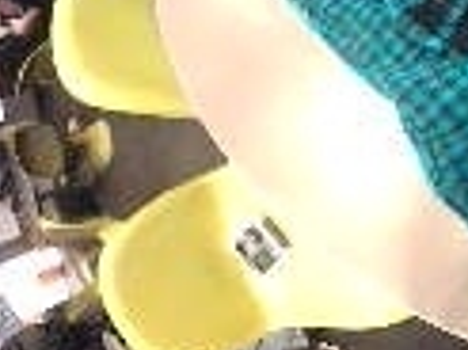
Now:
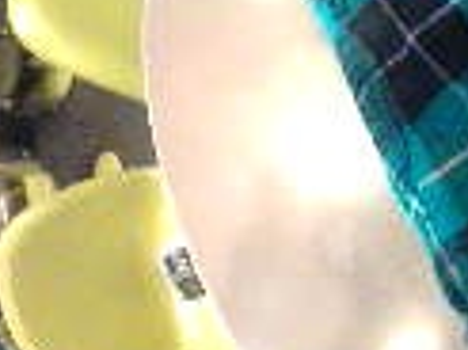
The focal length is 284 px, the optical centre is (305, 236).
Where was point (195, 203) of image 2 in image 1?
[234, 130]
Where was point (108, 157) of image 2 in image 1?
[169, 193]
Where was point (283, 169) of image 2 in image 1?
[268, 89]
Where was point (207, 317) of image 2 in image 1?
[283, 281]
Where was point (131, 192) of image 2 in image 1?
[196, 196]
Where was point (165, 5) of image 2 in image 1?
[186, 40]
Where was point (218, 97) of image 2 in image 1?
[230, 72]
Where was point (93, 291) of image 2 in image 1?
[185, 281]
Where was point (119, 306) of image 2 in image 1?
[209, 289]
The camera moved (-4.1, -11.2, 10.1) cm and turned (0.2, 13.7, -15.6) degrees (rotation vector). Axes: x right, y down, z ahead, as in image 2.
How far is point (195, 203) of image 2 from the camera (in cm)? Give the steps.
In image 1: (234, 130)
Lens distortion: too large to triangulate
Depth ~ 15.2 cm
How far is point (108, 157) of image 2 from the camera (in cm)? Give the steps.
In image 1: (169, 193)
Lens distortion: too large to triangulate
Depth ~ 145.0 cm
